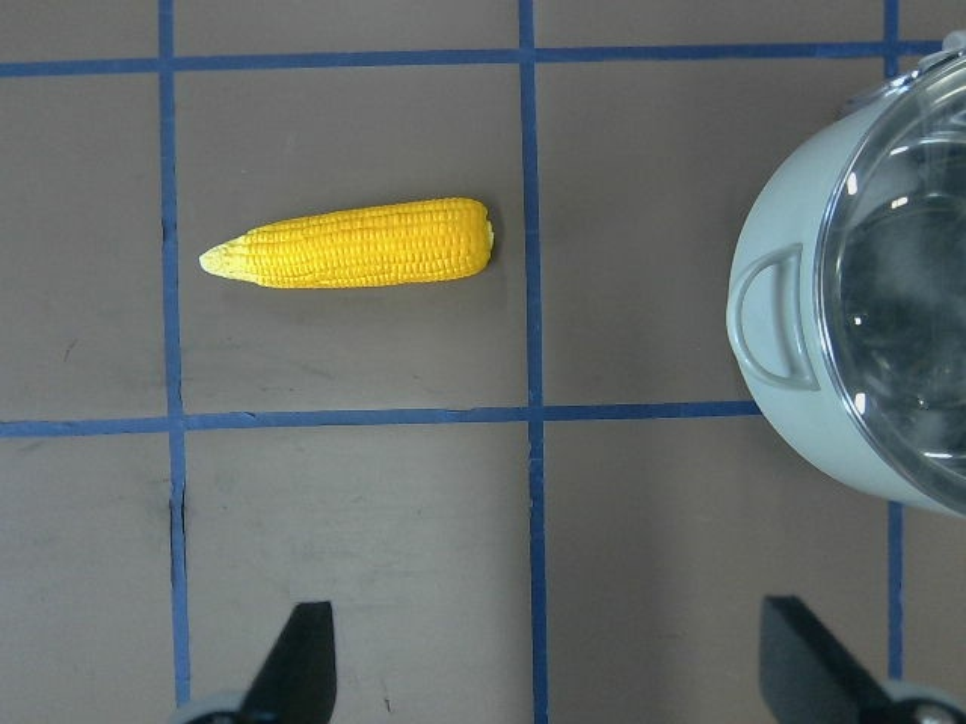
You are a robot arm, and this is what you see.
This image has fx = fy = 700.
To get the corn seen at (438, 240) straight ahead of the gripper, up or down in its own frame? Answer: In the gripper's own frame, pointing straight at the corn seen at (438, 240) requires the gripper to move up.
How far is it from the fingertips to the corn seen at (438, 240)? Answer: Right now, the corn seen at (438, 240) is 0.292 meters from the gripper tips.
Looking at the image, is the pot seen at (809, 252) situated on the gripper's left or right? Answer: To center on the pot seen at (809, 252), the arm must translate right.
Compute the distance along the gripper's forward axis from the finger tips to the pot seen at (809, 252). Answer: Moving straight along its axis, the tool tip reaches the level of the pot seen at (809, 252) after 0.186 meters.
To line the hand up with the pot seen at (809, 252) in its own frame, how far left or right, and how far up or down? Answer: The alignment correction needed for the pot seen at (809, 252) in the gripper's frame is 0.143 meters right and 0.092 meters up.
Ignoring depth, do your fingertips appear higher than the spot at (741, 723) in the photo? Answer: Yes.
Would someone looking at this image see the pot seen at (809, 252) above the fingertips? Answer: Yes.
